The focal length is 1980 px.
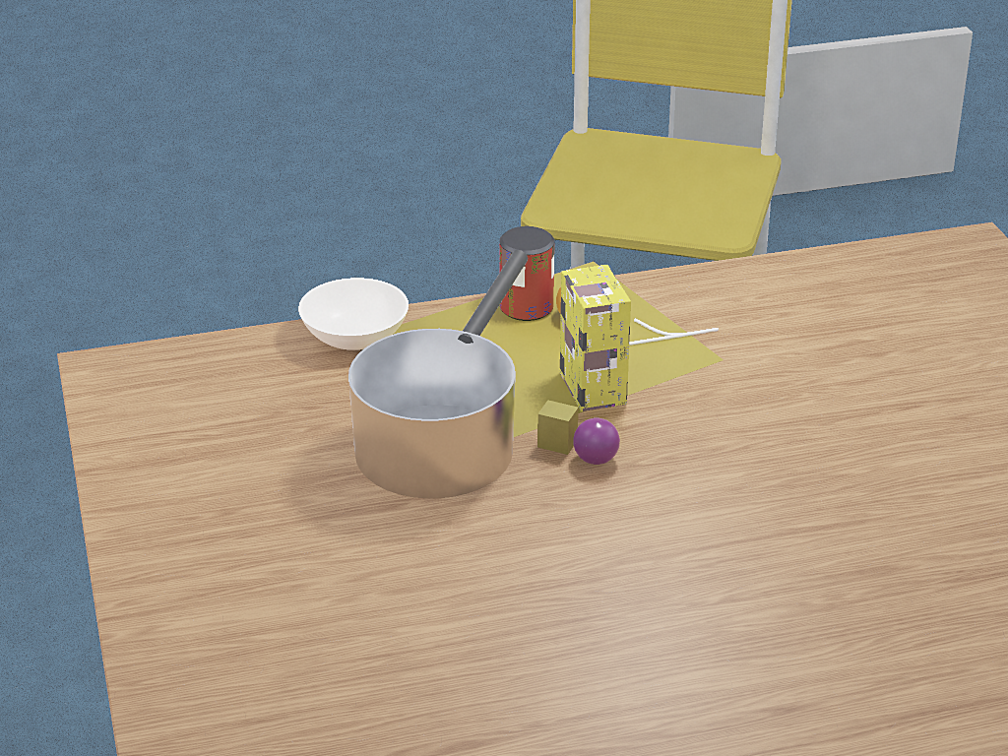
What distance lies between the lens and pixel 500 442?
7.756 ft

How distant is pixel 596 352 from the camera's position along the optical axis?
96.98 inches

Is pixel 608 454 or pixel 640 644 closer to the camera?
pixel 640 644

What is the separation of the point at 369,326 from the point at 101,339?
1.68m

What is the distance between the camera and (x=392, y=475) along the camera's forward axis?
235.2 centimetres

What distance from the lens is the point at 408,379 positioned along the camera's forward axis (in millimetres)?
2485

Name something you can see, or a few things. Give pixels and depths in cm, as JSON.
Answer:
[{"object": "bowl", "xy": [353, 312], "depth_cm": 268.8}, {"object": "box", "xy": [595, 337], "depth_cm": 245.0}]

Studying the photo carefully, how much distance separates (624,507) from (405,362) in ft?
1.12

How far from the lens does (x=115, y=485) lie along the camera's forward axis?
237.9 cm

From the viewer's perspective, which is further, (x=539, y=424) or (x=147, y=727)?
(x=539, y=424)

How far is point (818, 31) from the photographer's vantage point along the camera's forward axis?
552.1cm

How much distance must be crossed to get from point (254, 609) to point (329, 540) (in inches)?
5.61

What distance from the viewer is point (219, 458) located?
242.6 centimetres

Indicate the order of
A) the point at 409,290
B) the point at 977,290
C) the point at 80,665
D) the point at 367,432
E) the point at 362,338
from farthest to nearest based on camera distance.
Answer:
1. the point at 409,290
2. the point at 80,665
3. the point at 977,290
4. the point at 362,338
5. the point at 367,432

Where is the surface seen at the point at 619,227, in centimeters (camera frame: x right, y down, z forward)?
(21.4, -27.8, 366.5)

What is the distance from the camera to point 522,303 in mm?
2669

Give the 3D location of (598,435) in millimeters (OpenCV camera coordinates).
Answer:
(114, 69, 2378)

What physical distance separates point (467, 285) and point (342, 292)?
1.70 meters
